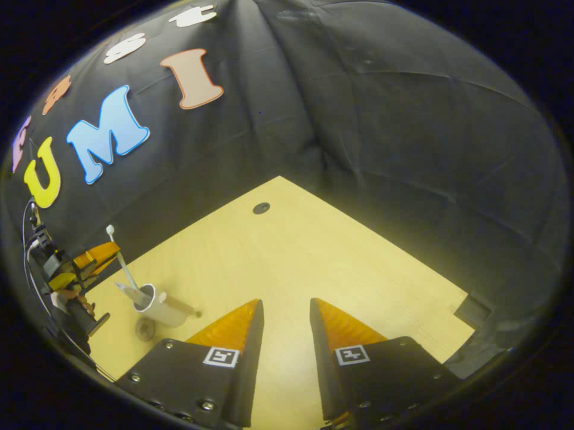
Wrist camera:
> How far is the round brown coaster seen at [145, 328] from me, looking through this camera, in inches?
11.5 in
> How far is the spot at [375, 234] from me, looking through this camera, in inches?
15.0 in
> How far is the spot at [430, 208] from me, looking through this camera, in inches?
15.8 in
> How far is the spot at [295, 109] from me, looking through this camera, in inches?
25.6 in
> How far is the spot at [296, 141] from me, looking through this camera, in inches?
28.4 in
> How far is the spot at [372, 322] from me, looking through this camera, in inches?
9.2 in
